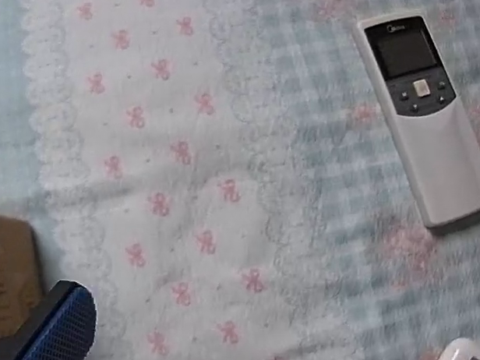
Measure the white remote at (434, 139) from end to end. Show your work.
Real size: about 15.3 cm
Opposite edges: (388, 14), (463, 217)
Size in the image = sqrt((463 - 388)^2 + (217 - 14)^2) = 216 px
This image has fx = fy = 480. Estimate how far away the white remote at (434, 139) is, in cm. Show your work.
Depth = focal length * real size / size in the image = 480 * 15.3 / 216 = 34.0 cm
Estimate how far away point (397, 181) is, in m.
0.324
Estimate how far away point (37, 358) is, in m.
0.082
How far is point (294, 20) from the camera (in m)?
0.340
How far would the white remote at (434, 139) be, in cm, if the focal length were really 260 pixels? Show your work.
Depth = focal length * real size / size in the image = 260 * 15.3 / 216 = 18.4 cm
